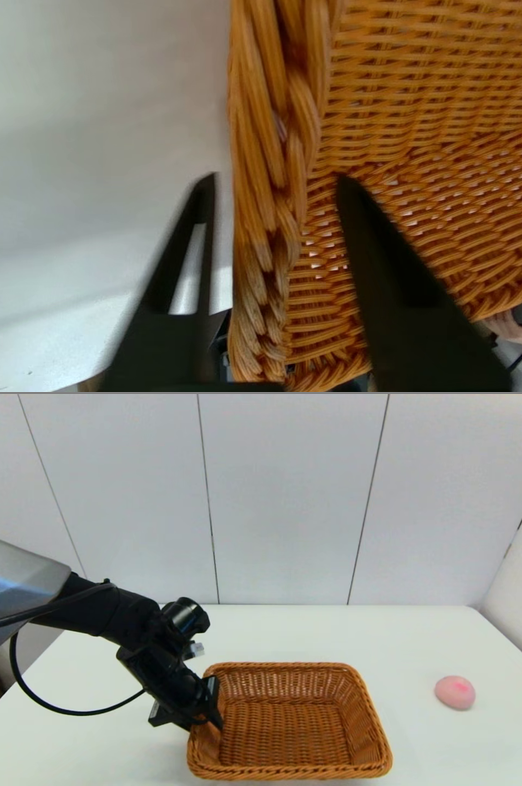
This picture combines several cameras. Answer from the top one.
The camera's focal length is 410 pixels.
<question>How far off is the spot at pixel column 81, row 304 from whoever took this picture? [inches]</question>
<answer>Approximately 7.9 in.</answer>
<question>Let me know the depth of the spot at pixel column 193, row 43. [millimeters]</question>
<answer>The depth is 145 mm.</answer>
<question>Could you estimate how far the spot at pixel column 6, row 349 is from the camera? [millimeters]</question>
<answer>198 mm or so.</answer>
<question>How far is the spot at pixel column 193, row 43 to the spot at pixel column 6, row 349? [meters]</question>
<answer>Somewhere around 0.176 m.</answer>
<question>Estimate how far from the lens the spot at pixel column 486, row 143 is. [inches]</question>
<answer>It's 8.9 in away.</answer>
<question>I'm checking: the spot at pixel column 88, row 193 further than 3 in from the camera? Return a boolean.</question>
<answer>True</answer>
